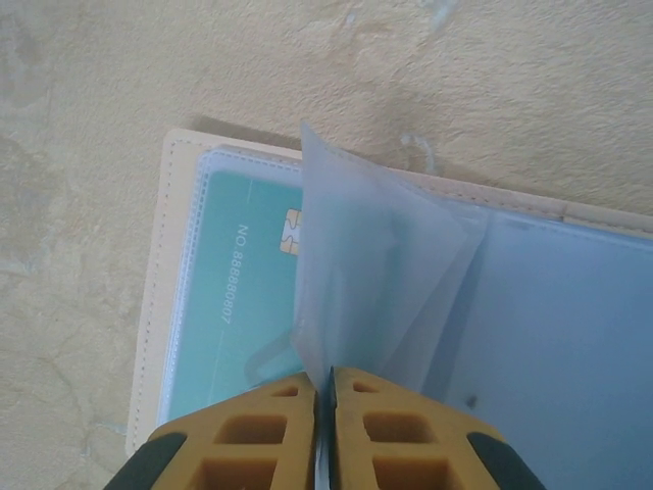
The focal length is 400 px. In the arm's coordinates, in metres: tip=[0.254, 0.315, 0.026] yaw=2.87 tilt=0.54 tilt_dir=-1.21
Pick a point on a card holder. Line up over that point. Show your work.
Card holder: pixel (556, 327)
Spot straight below the gripper: (344, 368)
Error right in the picture ≈ 0.048 m
Error up in the picture ≈ 0.017 m
Picture right, in the arm's axes = (cos(yaw), sin(yaw)) = (cos(2.87), sin(2.87)) = (-0.963, 0.268)
Picture up, in the arm's axes = (-sin(yaw), cos(yaw)) = (-0.268, -0.963)
Move = error right × picture right + error up × picture up = 0.048 × (-0.963, 0.268) + 0.017 × (-0.268, -0.963) = (-0.051, -0.004) m
New position = tip + move = (0.254, 0.315) + (-0.051, -0.004) = (0.203, 0.311) m
Length of the move = √((-0.051)² + (-0.004)²) = 0.051 m
Already lined up (within 0.02 m)? 0.051 ≥ 0.02, so no
